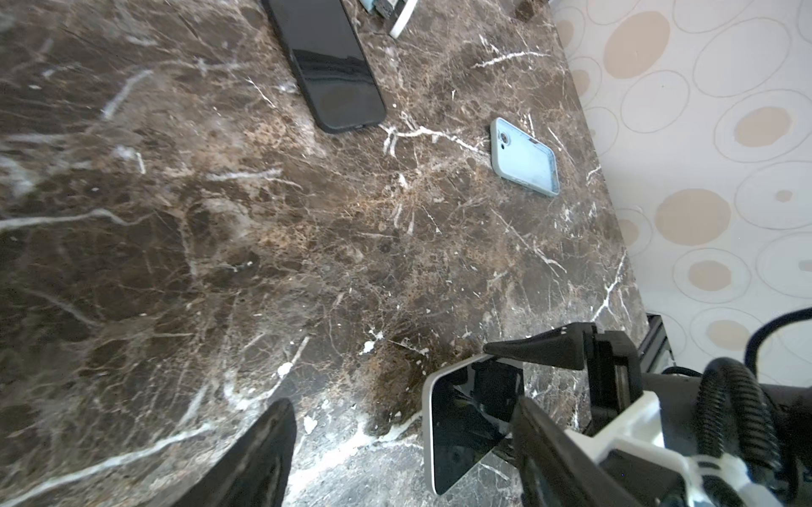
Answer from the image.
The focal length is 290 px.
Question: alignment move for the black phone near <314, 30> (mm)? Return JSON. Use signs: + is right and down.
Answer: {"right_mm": -72, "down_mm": -138}

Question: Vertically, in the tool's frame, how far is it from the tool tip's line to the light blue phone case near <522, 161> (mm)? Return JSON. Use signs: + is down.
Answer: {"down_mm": -14}

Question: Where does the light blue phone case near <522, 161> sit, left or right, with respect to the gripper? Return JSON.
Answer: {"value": "right"}

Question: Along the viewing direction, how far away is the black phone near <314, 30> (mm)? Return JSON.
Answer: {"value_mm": 246}

